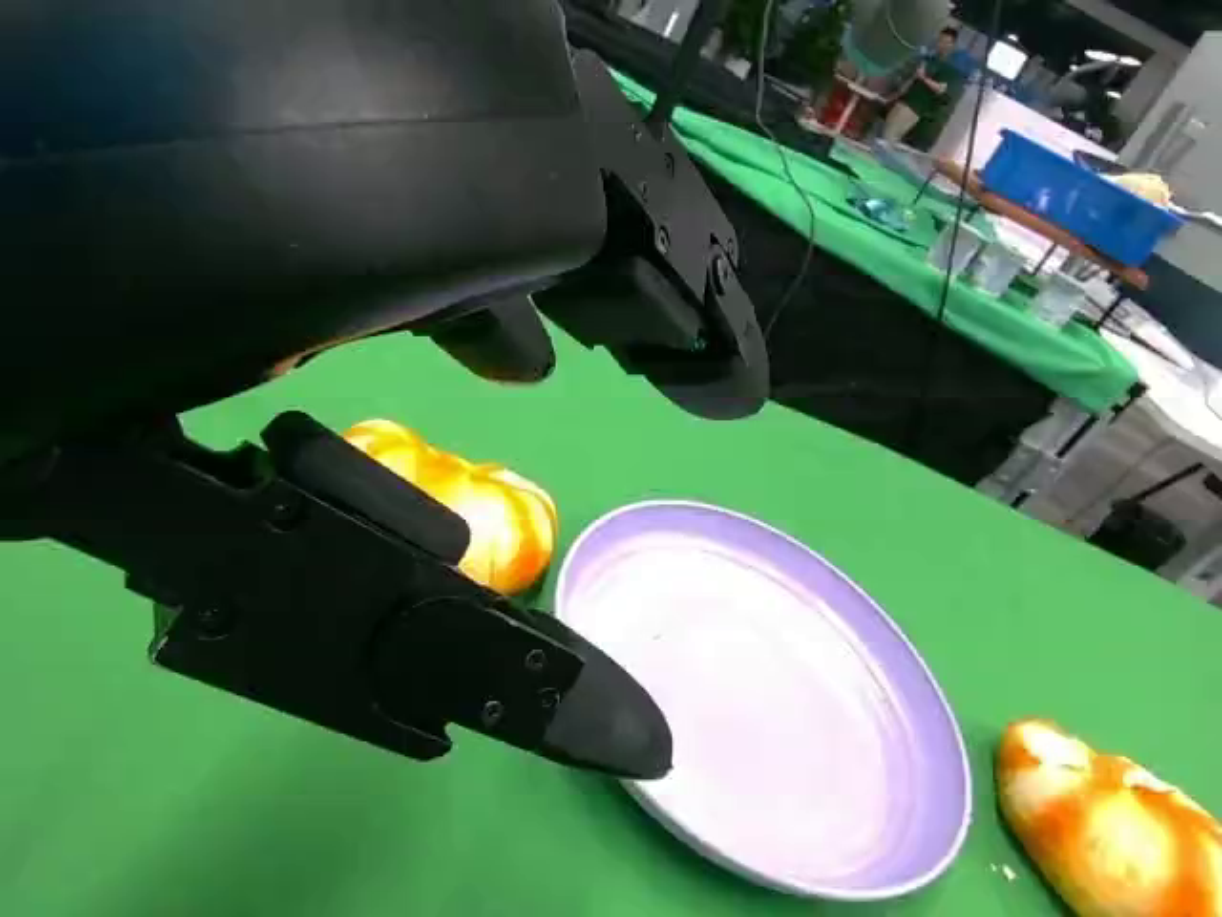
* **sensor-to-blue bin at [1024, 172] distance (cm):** 93.7
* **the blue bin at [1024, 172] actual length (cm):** 22.6
